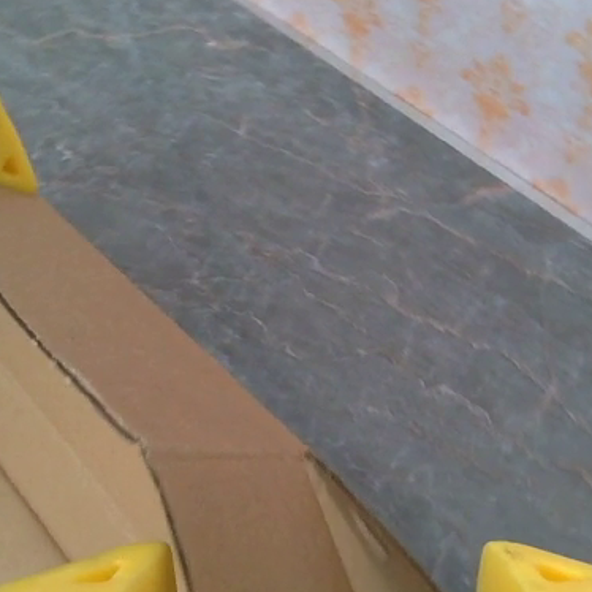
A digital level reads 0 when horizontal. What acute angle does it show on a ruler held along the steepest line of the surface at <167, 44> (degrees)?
0
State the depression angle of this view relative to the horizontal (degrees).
55
